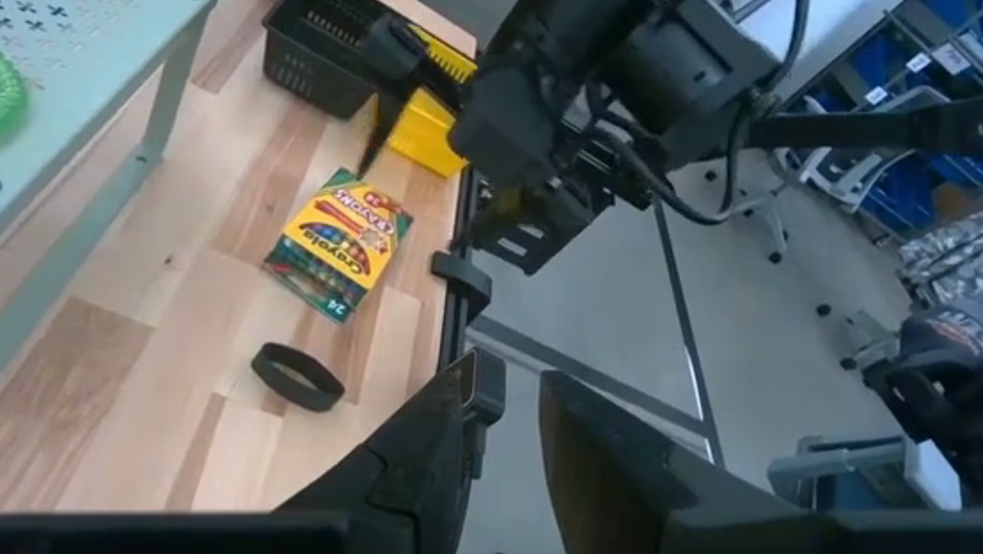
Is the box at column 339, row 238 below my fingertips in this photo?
no
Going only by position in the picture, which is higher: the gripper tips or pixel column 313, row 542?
the gripper tips
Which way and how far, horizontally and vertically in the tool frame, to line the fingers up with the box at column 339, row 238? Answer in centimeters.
9.3 cm left; 4.8 cm down
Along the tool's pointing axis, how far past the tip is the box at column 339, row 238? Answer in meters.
~0.308 m
